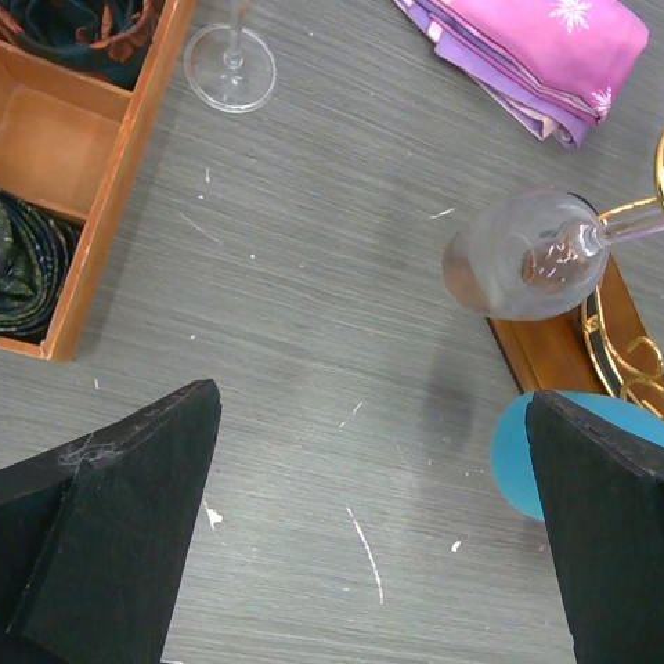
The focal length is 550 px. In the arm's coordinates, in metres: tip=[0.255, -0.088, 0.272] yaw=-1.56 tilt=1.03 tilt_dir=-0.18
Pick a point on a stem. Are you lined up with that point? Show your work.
Stem: at (235, 56)
Spot straight below the gripper: (265, 397)
Offset right in the picture: about -0.032 m
Offset up in the picture: about 0.243 m
Picture right, in the arm's axes = (cos(yaw), sin(yaw)) = (cos(-1.56), sin(-1.56)) = (0.011, -1.000)
Picture up, in the arm's axes = (-sin(yaw), cos(yaw)) = (1.000, 0.011)
Move = offset right * picture right + offset up * picture up = -0.032 * (0.011, -1.000) + 0.243 * (1.000, 0.011) = (0.243, 0.035) m
New position = tip + move = (0.255, -0.088) + (0.243, 0.035) = (0.498, -0.053) m
Distance to move = sqrt(0.243^2 + 0.035^2) = 0.246 m
Lined up (within 0.02 m)? 0.246 >= 0.02, so no
